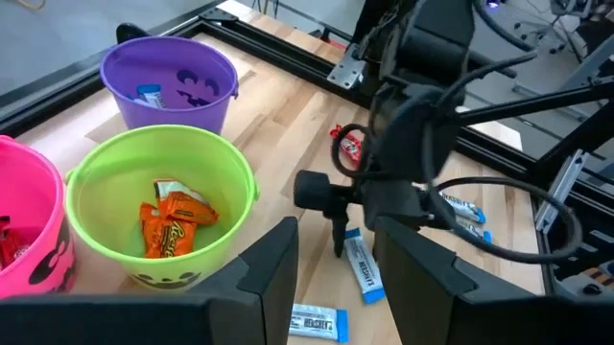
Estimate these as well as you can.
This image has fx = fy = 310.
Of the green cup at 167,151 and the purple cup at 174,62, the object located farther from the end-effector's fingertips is the purple cup.
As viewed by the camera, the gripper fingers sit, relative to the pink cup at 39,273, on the right.
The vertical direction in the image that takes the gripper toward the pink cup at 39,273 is down.
